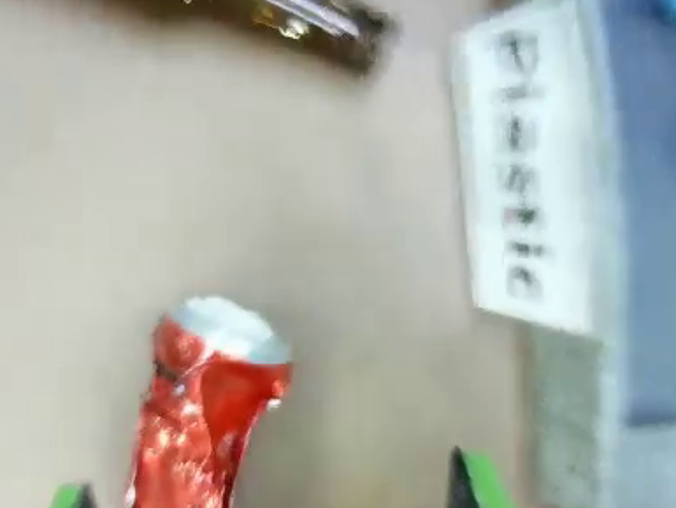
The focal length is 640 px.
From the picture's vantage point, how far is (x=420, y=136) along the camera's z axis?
0.845 ft

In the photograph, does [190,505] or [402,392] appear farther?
[402,392]

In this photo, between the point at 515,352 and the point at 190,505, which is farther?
the point at 515,352

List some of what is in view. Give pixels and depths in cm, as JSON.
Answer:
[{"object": "crushed red can", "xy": [195, 475], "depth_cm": 22.1}]

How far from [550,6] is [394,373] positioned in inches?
6.09

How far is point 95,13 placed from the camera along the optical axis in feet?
0.849

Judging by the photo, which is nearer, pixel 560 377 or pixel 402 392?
pixel 560 377

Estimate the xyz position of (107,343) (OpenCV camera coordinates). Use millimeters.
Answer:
(-100, 38, 263)

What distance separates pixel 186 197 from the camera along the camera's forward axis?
0.260m

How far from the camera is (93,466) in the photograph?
0.869 feet

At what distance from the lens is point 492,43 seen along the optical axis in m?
0.222

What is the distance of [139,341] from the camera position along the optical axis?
0.862 feet

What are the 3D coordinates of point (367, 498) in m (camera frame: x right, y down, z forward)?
(0.015, 0.105, 0.262)

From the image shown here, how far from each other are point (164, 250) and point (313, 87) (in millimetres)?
93

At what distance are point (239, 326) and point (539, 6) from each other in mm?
152

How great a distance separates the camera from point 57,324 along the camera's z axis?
26.4cm

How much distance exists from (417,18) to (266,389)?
0.163 meters

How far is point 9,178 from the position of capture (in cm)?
26.2
